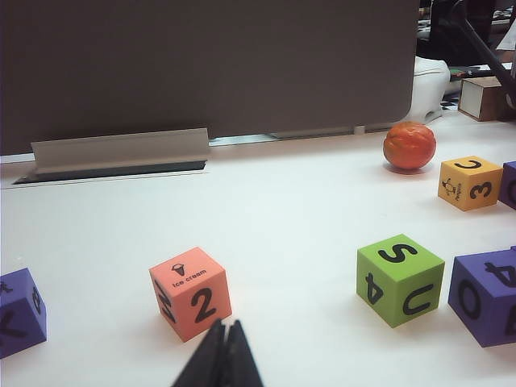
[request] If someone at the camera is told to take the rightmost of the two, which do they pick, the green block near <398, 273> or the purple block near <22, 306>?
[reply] The green block
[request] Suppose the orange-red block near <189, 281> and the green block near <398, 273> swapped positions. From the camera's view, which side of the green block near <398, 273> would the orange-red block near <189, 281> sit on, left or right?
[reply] Right
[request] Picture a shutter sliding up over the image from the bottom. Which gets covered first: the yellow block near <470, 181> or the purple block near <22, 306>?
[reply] The purple block
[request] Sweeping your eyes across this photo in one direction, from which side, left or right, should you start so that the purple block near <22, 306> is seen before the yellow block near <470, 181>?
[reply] Left
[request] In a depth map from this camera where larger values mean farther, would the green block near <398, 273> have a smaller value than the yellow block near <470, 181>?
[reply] Yes
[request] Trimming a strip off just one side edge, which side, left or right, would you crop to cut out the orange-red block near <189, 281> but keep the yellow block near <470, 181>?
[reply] Left
